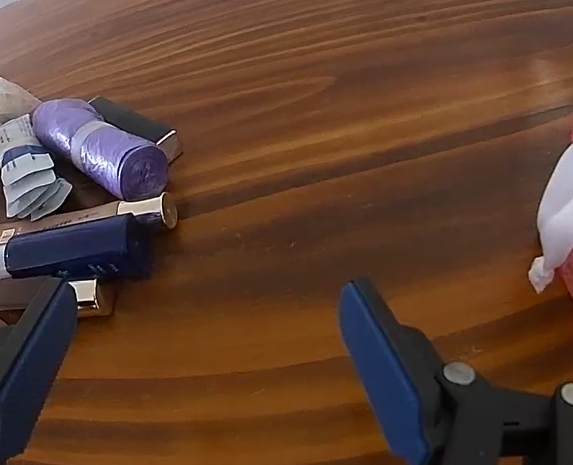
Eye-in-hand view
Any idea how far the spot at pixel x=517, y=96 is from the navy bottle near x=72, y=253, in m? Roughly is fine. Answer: 0.24m.
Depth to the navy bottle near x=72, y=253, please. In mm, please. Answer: 177mm.
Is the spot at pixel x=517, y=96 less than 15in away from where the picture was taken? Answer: Yes.
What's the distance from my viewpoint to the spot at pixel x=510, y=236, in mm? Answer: 173mm.
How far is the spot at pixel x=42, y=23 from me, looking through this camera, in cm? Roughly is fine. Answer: 46cm.
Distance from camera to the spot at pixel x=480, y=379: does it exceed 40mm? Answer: Yes.
